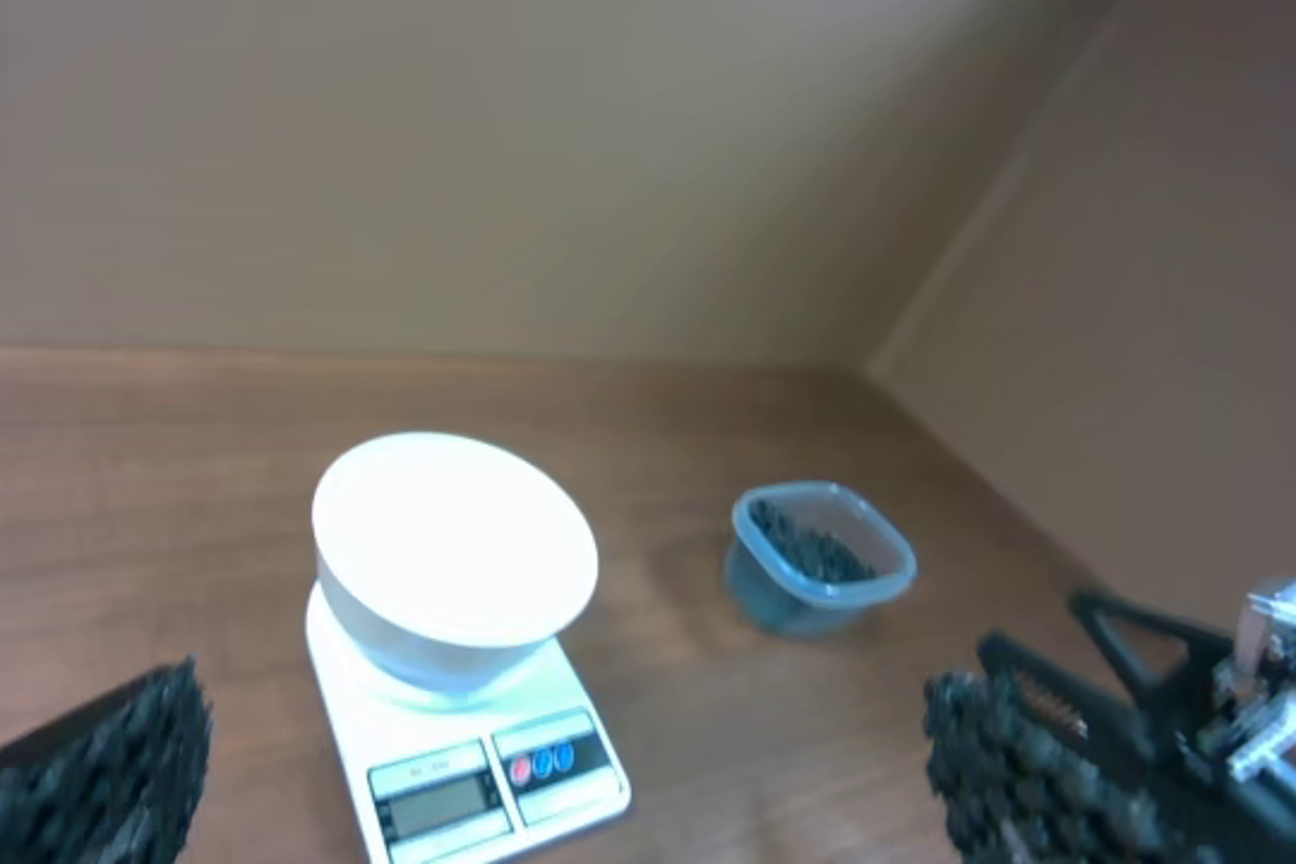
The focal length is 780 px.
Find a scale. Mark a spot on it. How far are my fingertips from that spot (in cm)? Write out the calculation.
Where the fingertips would meet: pixel (576, 709), depth ≈ 9.5 cm
Scale: pixel (483, 771), depth ≈ 42.3 cm
Ahead = object depth − fingertip depth = 42.3 − 9.5 = 32.8 cm
Right of the fingertips ≈ -5.4 cm
Down from the fingertips ≈ 15.0 cm
Distance = √(ahead² + right² + down²) = √(32.8² + (-5.4)² + 15.0²) = 36.5 cm
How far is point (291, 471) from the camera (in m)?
0.583
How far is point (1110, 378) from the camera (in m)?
0.895
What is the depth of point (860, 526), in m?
0.693
